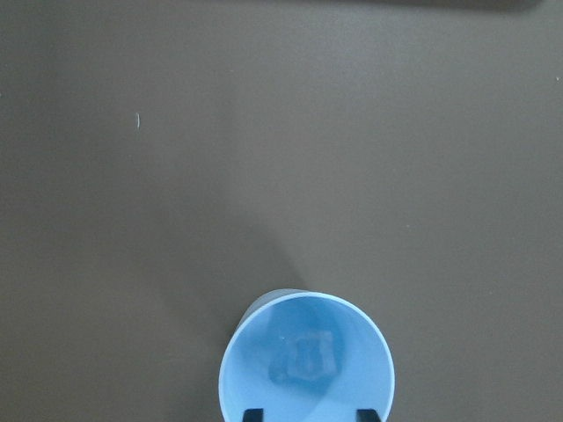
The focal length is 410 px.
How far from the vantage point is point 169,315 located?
0.811ft

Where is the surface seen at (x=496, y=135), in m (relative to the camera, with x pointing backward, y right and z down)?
(-0.276, 0.145, -0.052)

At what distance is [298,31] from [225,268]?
158 mm

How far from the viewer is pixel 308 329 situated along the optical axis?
25.2 centimetres

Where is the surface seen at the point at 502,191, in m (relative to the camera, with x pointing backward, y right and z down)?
(-0.275, 0.148, -0.015)

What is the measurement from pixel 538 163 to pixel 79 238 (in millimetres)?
302

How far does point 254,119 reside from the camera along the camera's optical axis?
257mm

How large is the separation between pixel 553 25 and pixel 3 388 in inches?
16.67

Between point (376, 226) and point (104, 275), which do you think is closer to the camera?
point (104, 275)

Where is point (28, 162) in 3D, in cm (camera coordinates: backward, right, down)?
(-24.1, -14.9, -3.0)

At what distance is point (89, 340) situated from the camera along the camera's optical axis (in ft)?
0.792

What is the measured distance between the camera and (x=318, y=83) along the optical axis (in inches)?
10.34

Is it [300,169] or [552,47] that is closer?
[300,169]

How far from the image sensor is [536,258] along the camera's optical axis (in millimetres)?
276

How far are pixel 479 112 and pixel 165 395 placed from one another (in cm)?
27.1

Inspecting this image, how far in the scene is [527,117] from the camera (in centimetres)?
27.9

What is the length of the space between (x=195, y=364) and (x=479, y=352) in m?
0.184

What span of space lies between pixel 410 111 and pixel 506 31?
0.091m

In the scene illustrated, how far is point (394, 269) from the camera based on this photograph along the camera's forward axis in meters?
0.265

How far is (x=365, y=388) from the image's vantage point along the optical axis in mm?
200
